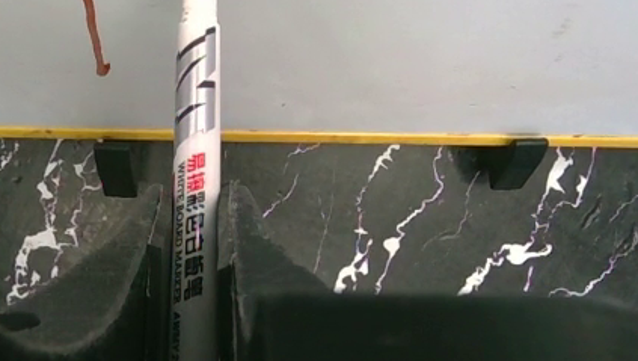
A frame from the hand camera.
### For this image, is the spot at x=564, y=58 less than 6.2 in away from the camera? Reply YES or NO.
NO.

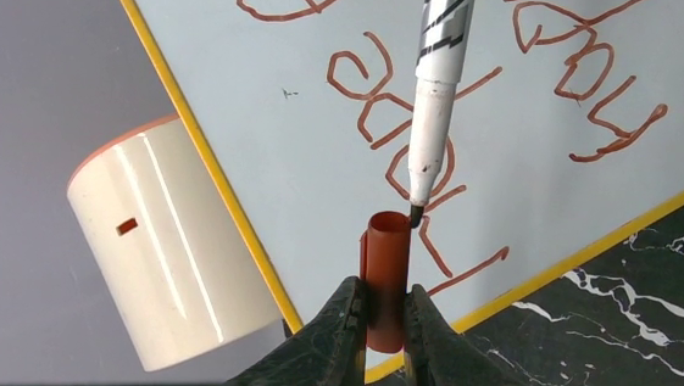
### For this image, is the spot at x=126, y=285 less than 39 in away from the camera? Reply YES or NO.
YES.

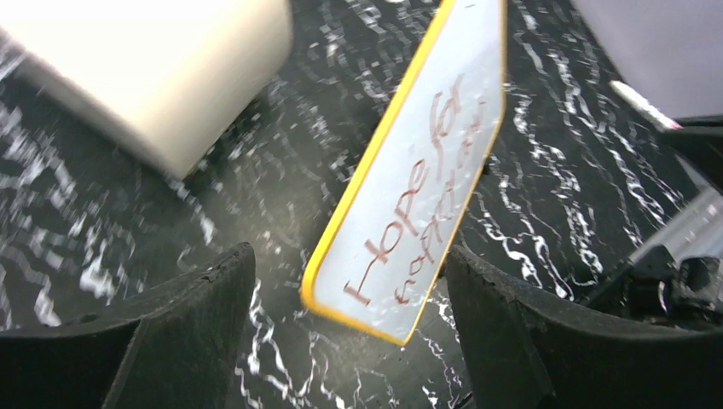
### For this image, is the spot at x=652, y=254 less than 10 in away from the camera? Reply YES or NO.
NO.

